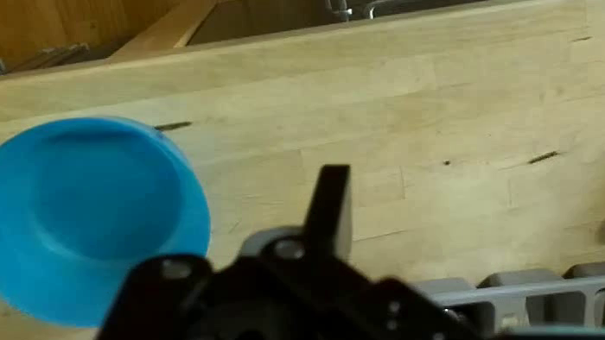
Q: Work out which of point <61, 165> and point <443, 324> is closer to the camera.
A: point <443, 324>
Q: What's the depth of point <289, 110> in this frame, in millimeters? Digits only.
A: 385
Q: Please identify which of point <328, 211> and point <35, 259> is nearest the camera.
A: point <328, 211>
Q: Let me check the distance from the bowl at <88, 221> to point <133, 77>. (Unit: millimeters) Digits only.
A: 92
